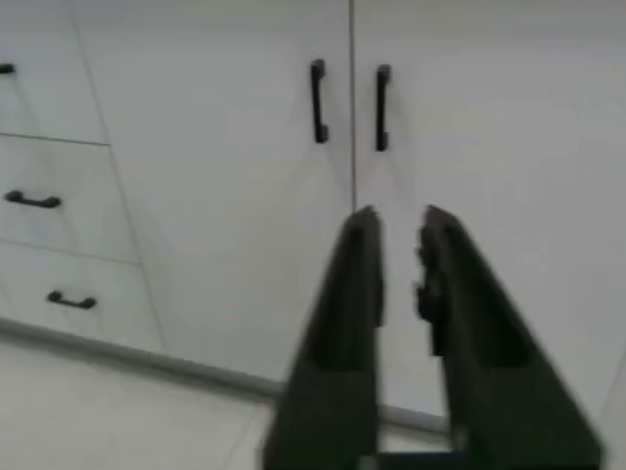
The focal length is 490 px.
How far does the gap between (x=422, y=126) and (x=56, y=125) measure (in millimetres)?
566

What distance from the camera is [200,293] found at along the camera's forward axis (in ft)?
2.89

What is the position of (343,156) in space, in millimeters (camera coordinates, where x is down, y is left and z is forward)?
(-103, -40, 648)

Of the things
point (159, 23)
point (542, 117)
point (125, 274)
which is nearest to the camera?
point (542, 117)

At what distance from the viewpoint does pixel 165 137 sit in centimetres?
73.4

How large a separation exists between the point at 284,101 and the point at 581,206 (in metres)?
0.39

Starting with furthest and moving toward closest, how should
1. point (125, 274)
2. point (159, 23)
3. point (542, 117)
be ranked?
1. point (125, 274)
2. point (159, 23)
3. point (542, 117)

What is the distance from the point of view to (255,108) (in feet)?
2.16

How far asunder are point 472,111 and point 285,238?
333 millimetres

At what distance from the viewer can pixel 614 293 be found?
0.60 meters

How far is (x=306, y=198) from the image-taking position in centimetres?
70.2

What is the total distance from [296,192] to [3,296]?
2.472 feet

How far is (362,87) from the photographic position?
0.59m

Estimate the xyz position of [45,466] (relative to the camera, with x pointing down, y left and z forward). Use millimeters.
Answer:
(415, 475, 932)

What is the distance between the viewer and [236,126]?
0.68 metres

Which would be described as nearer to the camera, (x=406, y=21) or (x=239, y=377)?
(x=406, y=21)

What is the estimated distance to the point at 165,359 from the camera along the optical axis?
1.09 meters

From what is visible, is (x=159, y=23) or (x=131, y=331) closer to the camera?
(x=159, y=23)

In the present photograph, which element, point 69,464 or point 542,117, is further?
point 69,464

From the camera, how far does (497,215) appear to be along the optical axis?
0.61 m

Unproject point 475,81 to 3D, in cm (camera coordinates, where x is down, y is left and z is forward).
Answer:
(-17.4, -18.4, 53.9)

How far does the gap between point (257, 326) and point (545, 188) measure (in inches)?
20.98

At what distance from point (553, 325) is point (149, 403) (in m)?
0.78
